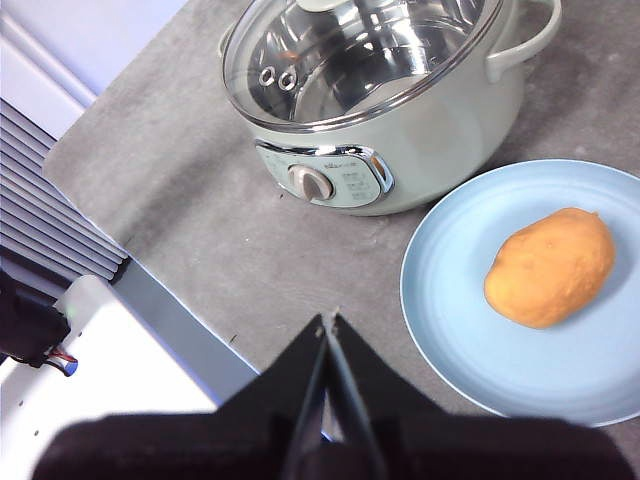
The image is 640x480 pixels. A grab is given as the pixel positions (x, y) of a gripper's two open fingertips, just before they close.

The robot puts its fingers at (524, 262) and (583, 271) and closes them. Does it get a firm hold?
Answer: No

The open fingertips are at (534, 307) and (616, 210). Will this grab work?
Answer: No

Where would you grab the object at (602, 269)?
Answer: [[508, 233], [596, 318]]

